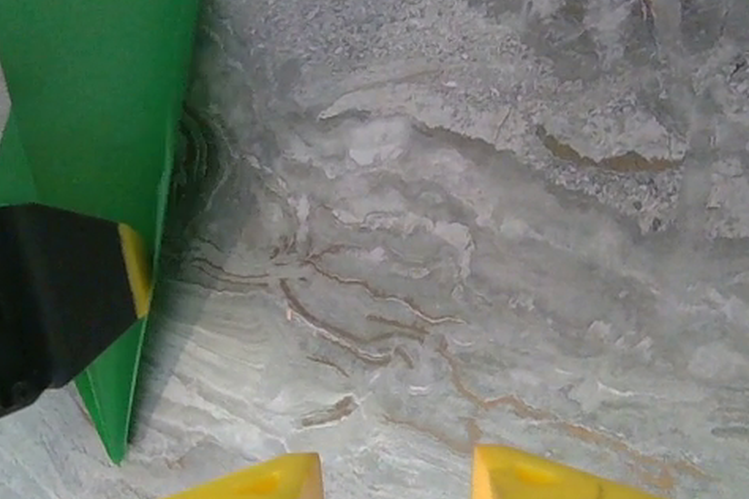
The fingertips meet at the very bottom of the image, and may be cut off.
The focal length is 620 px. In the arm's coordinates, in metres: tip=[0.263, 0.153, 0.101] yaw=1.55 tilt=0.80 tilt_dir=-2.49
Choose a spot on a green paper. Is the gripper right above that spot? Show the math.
Green paper: at (95, 46)
Spot straight below the gripper: (572, 416)
Offset right in the picture: about -0.186 m
Offset up in the picture: about 0.149 m
Picture right, in the arm's axes = (cos(yaw), sin(yaw)) = (cos(1.55), sin(1.55)) = (0.021, 1.000)
Picture up, in the arm's axes = (-sin(yaw), cos(yaw)) = (-1.000, 0.021)
Move = offset right * picture right + offset up * picture up = -0.186 * (0.021, 1.000) + 0.149 * (-1.000, 0.021) = (-0.153, -0.183) m
Goal = tip + move = (0.263, 0.153) + (-0.153, -0.183) = (0.110, -0.030) m
Distance to move = sqrt((-0.153)^2 + (-0.183)^2) = 0.239 m
Lined up (within 0.02 m)? 0.239 >= 0.02, so no
